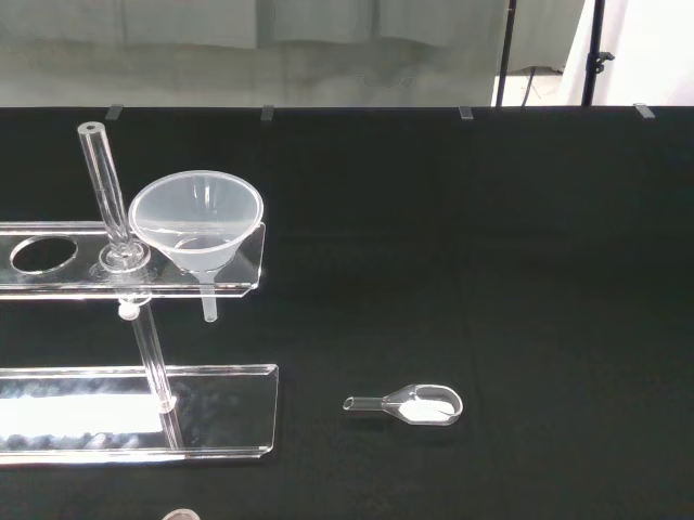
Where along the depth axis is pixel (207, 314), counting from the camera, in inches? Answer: 21 inches
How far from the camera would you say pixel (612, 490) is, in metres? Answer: 0.55 metres
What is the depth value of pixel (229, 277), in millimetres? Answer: 461 millimetres
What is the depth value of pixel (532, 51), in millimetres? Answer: 1661 millimetres
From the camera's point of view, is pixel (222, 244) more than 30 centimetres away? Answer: Yes
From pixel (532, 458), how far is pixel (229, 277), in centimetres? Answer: 30 centimetres
